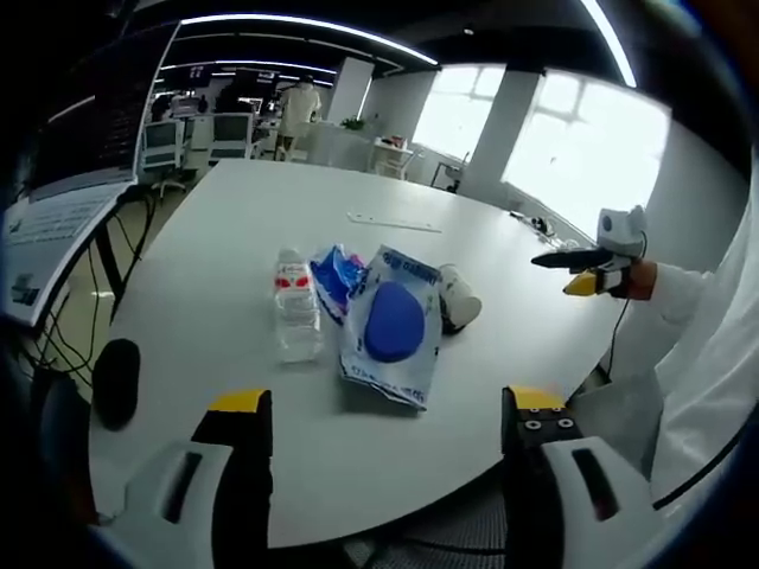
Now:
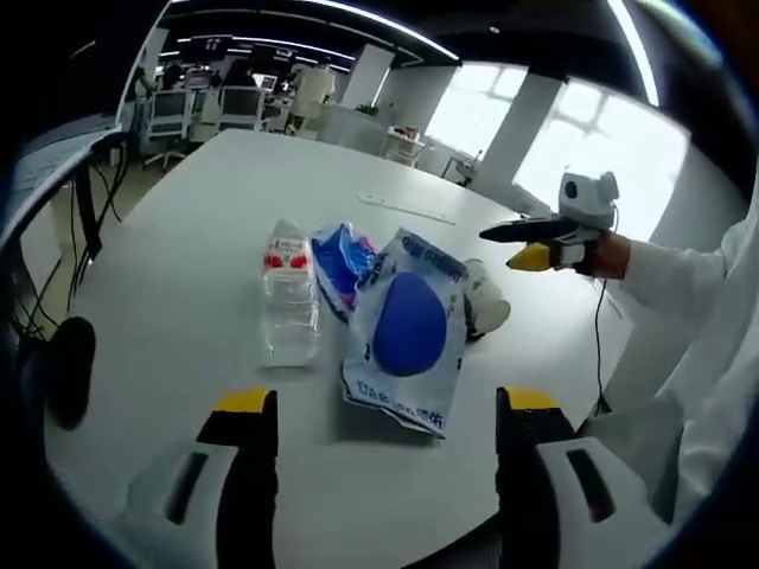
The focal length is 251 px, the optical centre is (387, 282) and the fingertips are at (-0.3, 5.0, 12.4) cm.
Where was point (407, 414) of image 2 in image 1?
[393, 390]
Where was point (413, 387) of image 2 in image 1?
[397, 370]
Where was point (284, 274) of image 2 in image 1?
[291, 292]
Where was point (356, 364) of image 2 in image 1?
[351, 354]
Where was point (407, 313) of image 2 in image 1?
[390, 313]
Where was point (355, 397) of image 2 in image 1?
[350, 376]
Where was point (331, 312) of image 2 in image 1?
[330, 318]
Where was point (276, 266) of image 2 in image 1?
[285, 286]
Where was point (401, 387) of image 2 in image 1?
[387, 370]
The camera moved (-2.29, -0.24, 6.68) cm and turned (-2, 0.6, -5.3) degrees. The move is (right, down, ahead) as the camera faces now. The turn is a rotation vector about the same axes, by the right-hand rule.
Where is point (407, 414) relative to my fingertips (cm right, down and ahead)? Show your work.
Match in image 1: (393, 390)
Lens distortion: too large to triangulate
Depth by eye ≈ 17.6 cm
Right of the camera ≈ 1.5 cm
Down from the camera ≈ 10.3 cm
From the fingertips = (right, down, depth) - fingertips = (1.5, 10.3, 17.6) - (-0.3, 5.0, 12.4) = (1.8, 5.3, 5.2) cm
Between the fingers? no
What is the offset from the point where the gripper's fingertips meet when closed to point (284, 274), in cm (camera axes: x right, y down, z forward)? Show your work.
Match in image 1: (291, 292)
Lens distortion: small
With the camera's turn undone = (291, 292) rotated by (2, -0.6, 5.3) degrees = (288, 274)
Disparity in x = 288 - 284 = 4 px, too small to triangulate
Depth by eye ≈ 19.8 cm
Right of the camera ≈ -8.7 cm
Down from the camera ≈ -0.7 cm
From the fingertips = (right, down, depth) - fingertips = (-8.7, -0.7, 19.8) - (-0.3, 5.0, 12.4) = (-8.4, -5.7, 7.4) cm
Between the fingers? no
